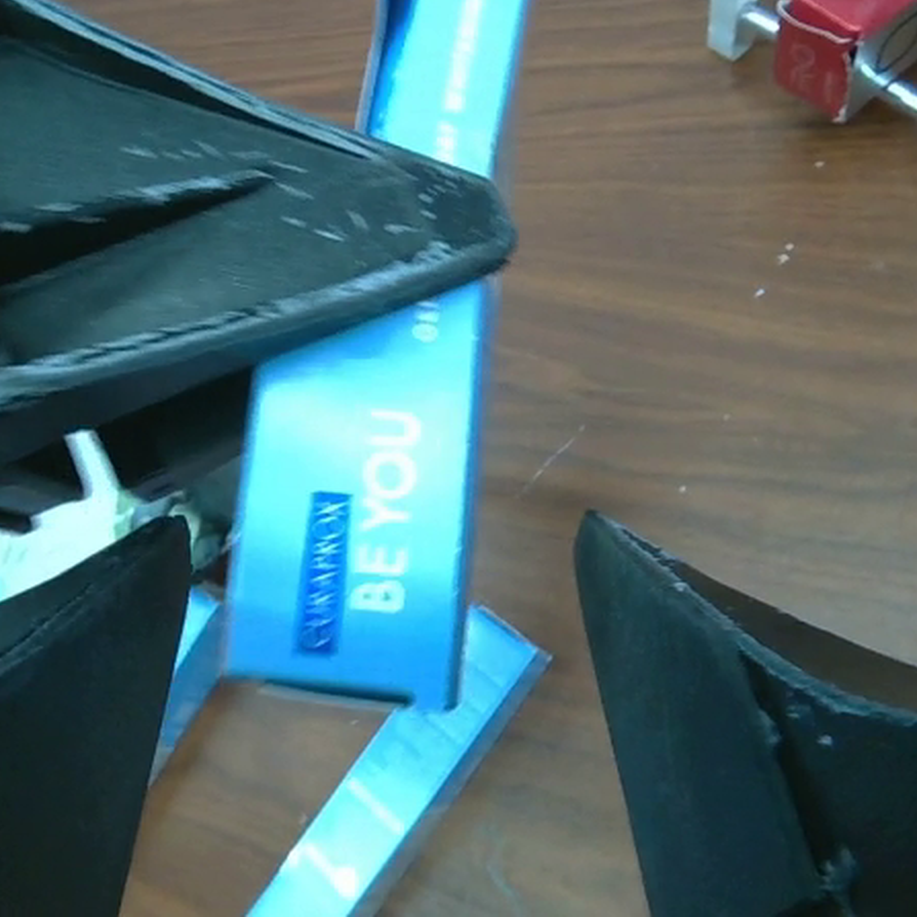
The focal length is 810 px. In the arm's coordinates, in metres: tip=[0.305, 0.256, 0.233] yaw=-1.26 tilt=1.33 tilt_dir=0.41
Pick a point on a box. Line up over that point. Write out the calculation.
Box: at (351, 556)
Spot straight below the gripper: (380, 534)
Error right in the image ≈ 0.007 m (as if seen from straight overhead; perspective puts the point's pixel left of the landing spot)
Error up in the image ≈ -0.013 m
Image right, in the arm's axes = (cos(yaw), sin(yaw)) = (cos(-1.26), sin(-1.26)) = (0.306, -0.952)
Image up, in the arm's axes = (-sin(yaw), cos(yaw)) = (0.952, 0.306)
Move = error right * image right + error up * image up = 0.007 * (0.306, -0.952) + (-0.013) * (0.952, 0.306) = (-0.010, -0.011) m
Goal = tip + move = (0.305, 0.256) + (-0.010, -0.011) = (0.295, 0.245) m
Distance to move = sqrt((-0.010)^2 + (-0.011)^2) = 0.015 m
Lined up already (within 0.02 m)? 0.015 < 0.02, so yes
